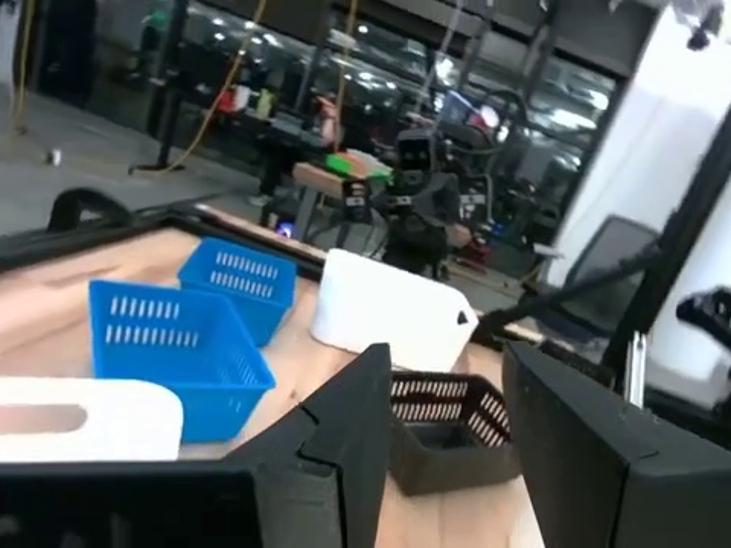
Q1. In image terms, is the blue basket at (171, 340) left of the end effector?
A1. yes

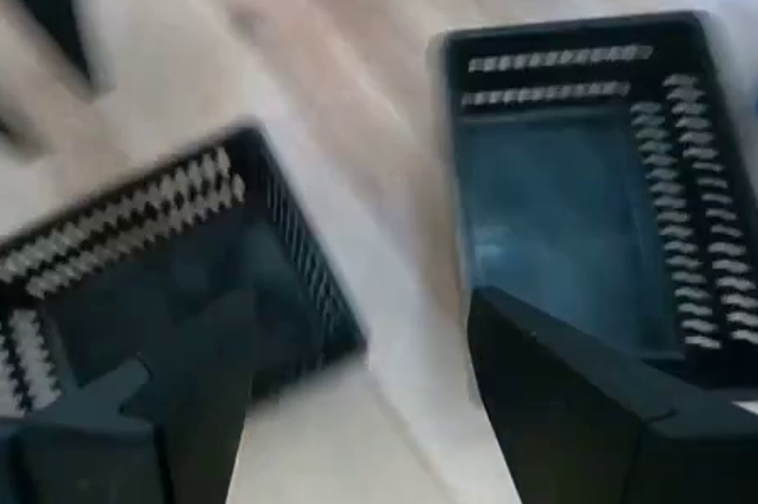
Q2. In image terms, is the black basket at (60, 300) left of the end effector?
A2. yes

